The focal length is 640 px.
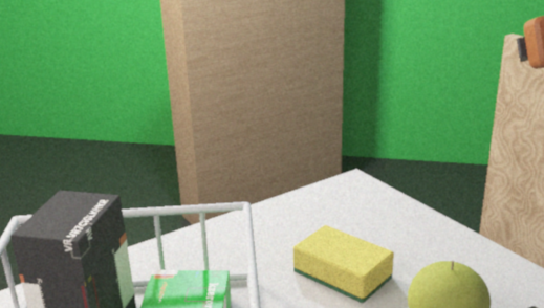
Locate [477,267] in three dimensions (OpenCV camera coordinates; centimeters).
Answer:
(25.0, 13.8, 77.4)

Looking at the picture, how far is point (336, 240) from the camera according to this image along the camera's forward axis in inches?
30.28

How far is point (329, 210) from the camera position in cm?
91.2

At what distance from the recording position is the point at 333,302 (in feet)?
2.363

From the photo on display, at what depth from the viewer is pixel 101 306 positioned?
1.955 ft

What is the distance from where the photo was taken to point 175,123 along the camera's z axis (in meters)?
2.547

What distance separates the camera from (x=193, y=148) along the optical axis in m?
2.461

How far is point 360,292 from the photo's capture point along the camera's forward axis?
71.1 centimetres

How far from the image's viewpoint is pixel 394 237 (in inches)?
33.12

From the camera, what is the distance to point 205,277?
69.9 cm
